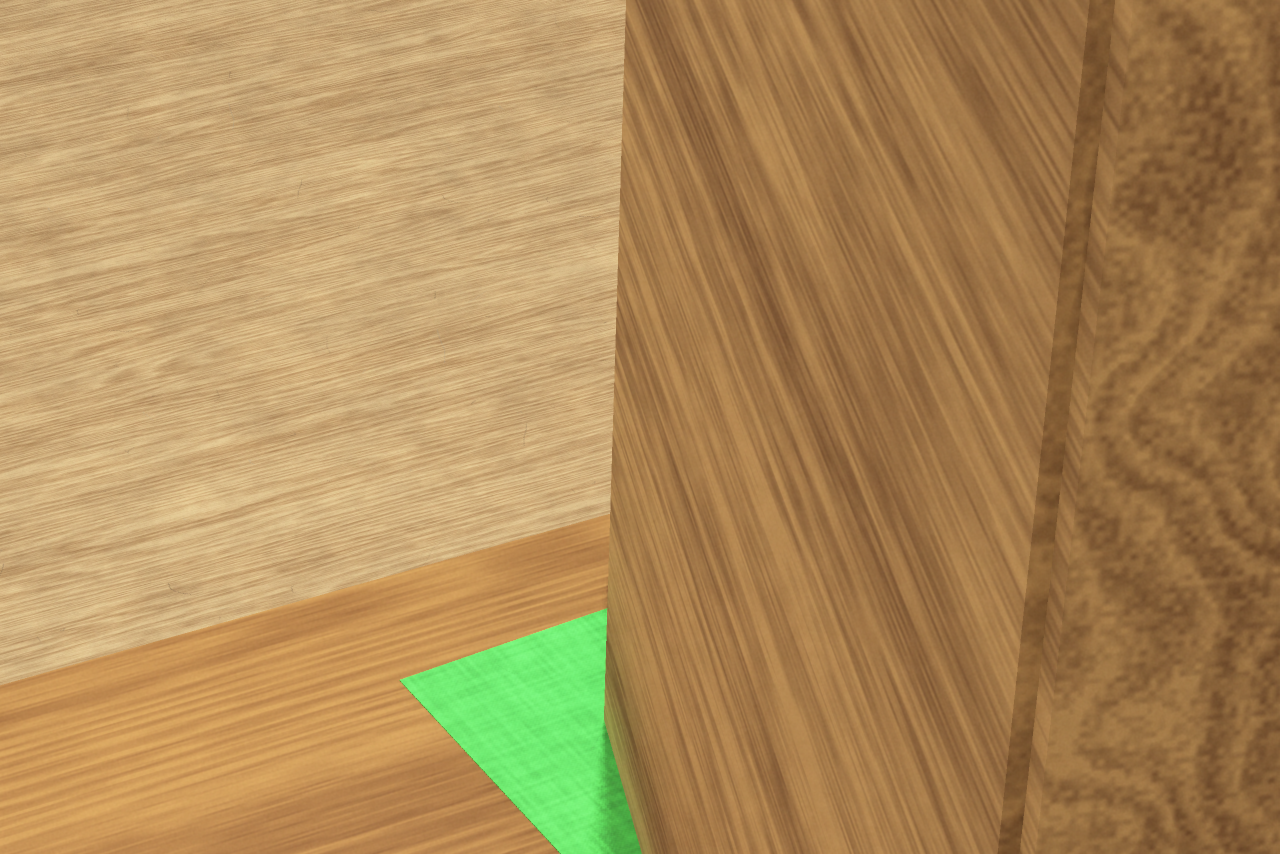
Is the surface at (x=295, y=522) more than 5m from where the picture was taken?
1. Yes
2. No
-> 2.
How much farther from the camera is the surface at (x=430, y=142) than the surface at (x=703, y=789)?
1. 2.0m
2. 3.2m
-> 1.
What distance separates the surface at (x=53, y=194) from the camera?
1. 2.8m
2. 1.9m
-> 1.
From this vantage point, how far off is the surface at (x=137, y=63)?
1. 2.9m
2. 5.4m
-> 1.
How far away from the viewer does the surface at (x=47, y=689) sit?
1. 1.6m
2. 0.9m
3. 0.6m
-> 2.
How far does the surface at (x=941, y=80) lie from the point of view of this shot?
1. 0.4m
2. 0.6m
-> 2.
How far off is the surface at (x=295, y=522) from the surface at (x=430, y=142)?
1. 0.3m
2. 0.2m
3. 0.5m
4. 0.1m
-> 3.
